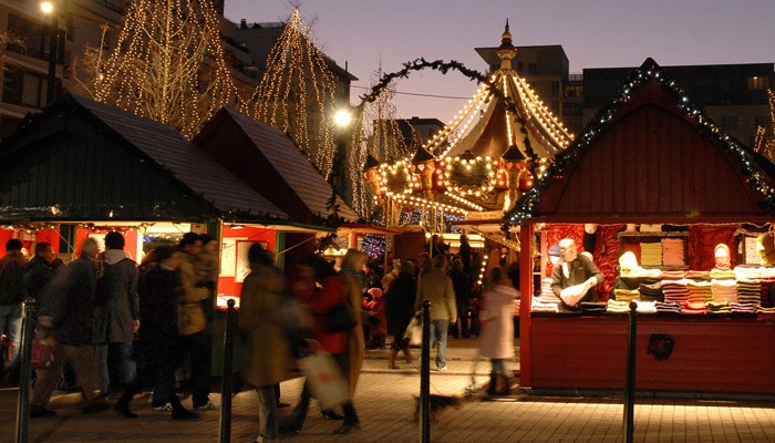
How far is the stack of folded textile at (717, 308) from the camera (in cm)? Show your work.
Edge pixels: (706, 307), (731, 308)
True span ≈ 33.5 cm
Apparent span = √((731 - 706)² + (308 - 307)²) = 25 px
Focal length ≈ 990 px
Distance = focal length · true span / apparent span = 990 · 33.5 / 25 = 1326.6 cm
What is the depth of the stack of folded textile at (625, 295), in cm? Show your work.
Edge pixels: (613, 295), (640, 296)
True span ≈ 36.8 cm
Apparent span = √((640 - 613)² + (296 - 295)²) = 27 px
Distance = focal length · true span / apparent span = 990 · 36.8 / 27 = 1349.3 cm
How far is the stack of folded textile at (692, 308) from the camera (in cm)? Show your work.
Edge pixels: (681, 307), (707, 308)
True span ≈ 34.1 cm
Apparent span = √((707 - 681)² + (308 - 307)²) = 26 px
Distance = focal length · true span / apparent span = 990 · 34.1 / 26 = 1298.4 cm
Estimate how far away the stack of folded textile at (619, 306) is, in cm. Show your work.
Edge pixels: (606, 305), (629, 308)
True span ≈ 31.5 cm
Apparent span = √((629 - 606)² + (308 - 305)²) = 23 px
Distance = focal length · true span / apparent span = 990 · 31.5 / 23 = 1355.9 cm
